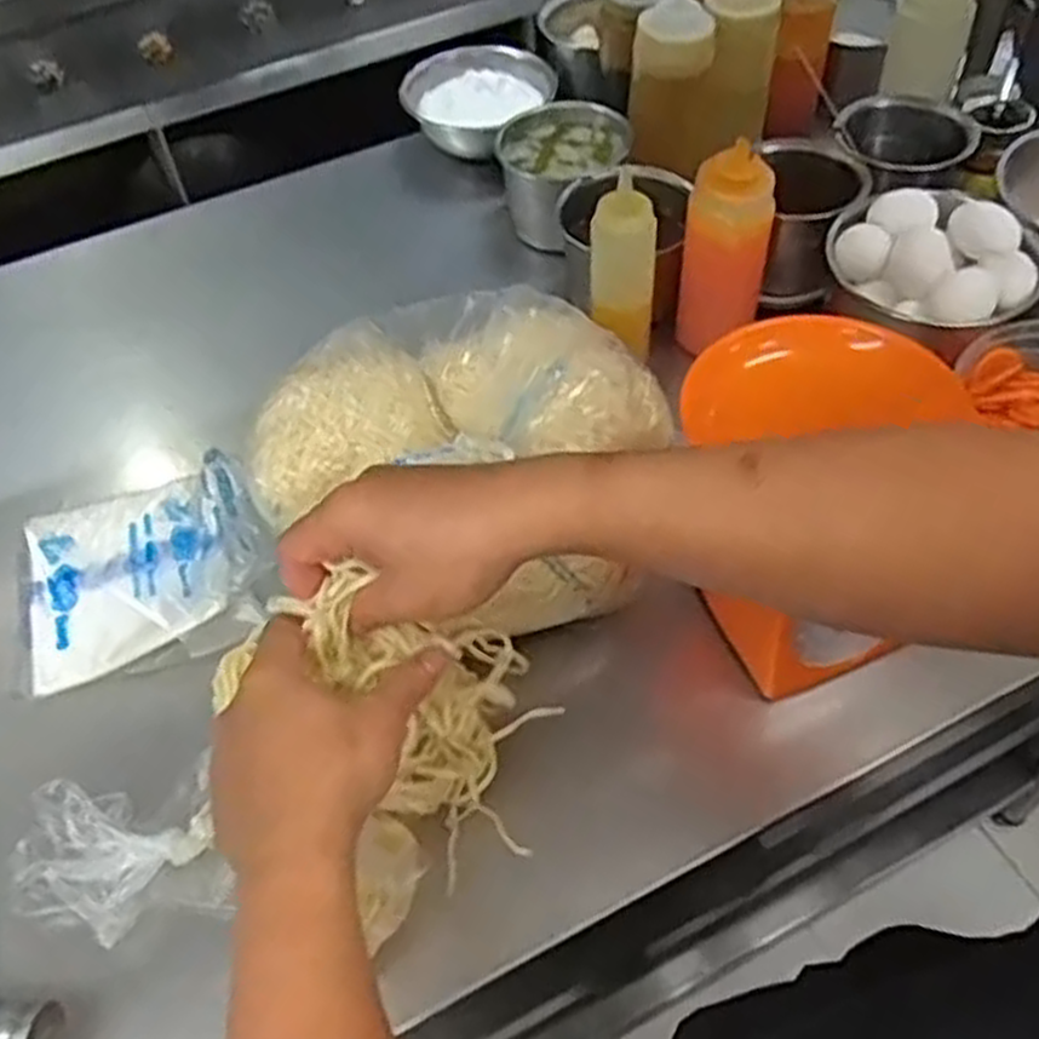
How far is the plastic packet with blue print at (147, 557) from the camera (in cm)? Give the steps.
Opposite edges: (23, 630), (273, 533)
Actual size ≈ 19.1 cm
Apparent size = √((273 - 23)² + (630 - 533)²) = 268 px
Focal length ≈ 960 px
Depth = focal length × actual size / apparent size = 960 × 19.1 / 268 = 68.4 cm
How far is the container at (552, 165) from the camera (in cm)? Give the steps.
Opposite edges: (559, 101), (559, 254)
Actual size ≈ 14.4 cm
Apparent size = 254 - 101 = 153 px
Depth = focal length × actual size / apparent size = 960 × 14.4 / 153 = 90.4 cm
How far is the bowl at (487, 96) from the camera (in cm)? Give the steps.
Opposite edges: (434, 146), (534, 53)
Actual size ≈ 14.0 cm
Apparent size = √((534 - 434)² + (146 - 53)²) = 137 px
Depth = focal length × actual size / apparent size = 960 × 14.0 / 137 = 98.1 cm
